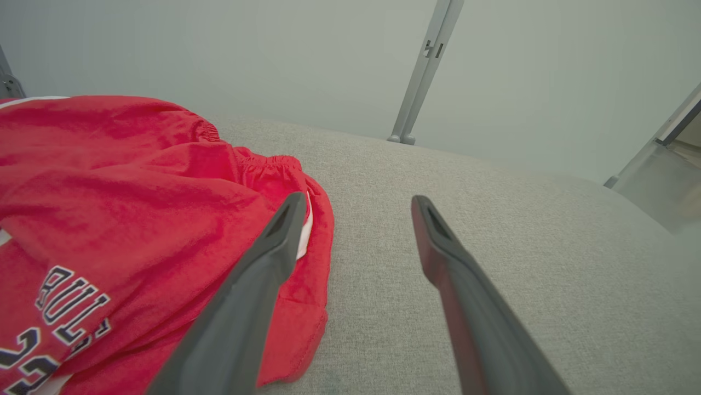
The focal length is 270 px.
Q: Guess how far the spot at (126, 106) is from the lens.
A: 23.3 cm
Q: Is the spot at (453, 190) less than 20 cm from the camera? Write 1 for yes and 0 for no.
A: 0
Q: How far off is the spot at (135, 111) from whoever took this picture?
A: 23.6 cm
